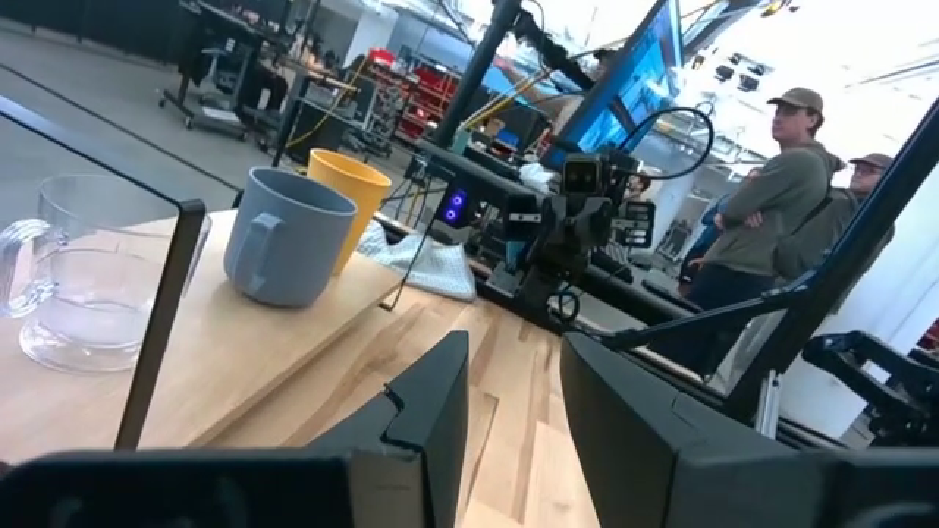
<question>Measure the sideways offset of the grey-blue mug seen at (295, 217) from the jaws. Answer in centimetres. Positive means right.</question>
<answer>-13.7</answer>
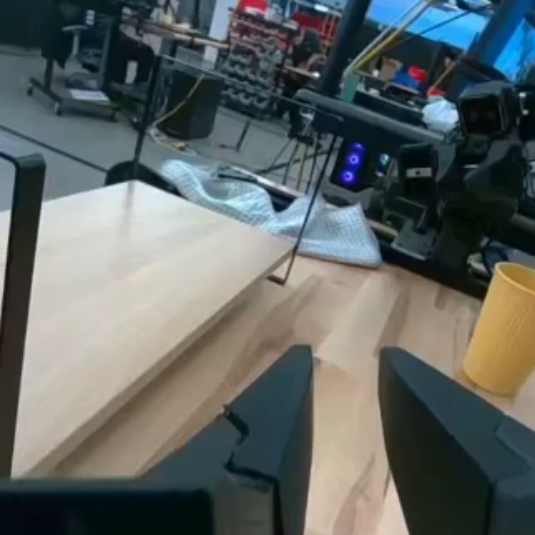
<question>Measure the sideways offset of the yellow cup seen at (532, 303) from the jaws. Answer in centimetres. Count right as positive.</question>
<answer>18.2</answer>
